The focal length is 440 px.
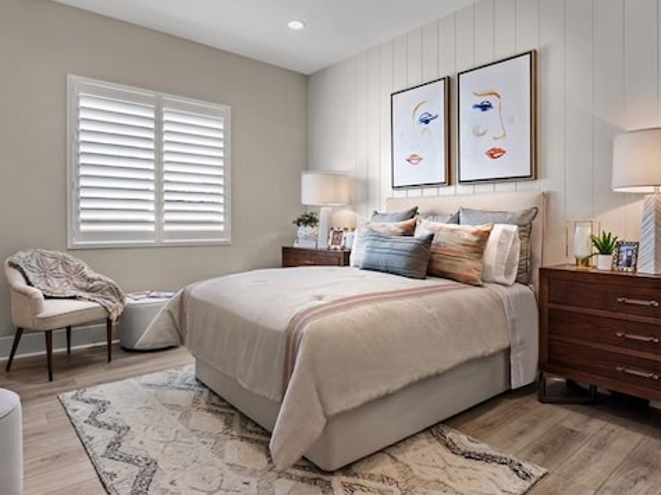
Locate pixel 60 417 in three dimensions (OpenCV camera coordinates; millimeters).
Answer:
(-1477, 937, 2417)

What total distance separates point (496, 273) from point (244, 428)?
1.77m

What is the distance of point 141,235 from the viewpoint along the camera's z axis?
13.5 ft

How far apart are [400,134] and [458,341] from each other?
2.44m

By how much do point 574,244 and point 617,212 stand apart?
0.31 meters

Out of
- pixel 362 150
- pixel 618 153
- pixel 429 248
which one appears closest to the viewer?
pixel 618 153

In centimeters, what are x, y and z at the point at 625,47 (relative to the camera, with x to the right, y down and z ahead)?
(180, -121, 268)

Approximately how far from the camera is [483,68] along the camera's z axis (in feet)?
11.2

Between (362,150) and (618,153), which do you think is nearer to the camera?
(618,153)

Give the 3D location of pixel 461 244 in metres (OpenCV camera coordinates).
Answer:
(0.84, -0.02, 2.77)

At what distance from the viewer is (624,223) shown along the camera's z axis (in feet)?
8.73

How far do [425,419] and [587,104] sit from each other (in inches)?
89.4

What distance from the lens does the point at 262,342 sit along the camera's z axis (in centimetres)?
194

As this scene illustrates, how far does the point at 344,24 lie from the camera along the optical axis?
155 inches

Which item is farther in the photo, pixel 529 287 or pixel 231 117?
pixel 231 117

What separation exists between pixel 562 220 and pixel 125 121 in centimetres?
368

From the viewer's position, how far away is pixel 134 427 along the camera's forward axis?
2.28 meters

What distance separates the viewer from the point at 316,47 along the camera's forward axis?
447cm

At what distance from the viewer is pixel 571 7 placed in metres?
2.93

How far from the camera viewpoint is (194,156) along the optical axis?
14.6 ft

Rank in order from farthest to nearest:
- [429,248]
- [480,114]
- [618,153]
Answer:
[480,114] → [429,248] → [618,153]

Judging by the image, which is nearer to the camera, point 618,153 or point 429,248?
point 618,153

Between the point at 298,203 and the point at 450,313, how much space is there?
329 cm
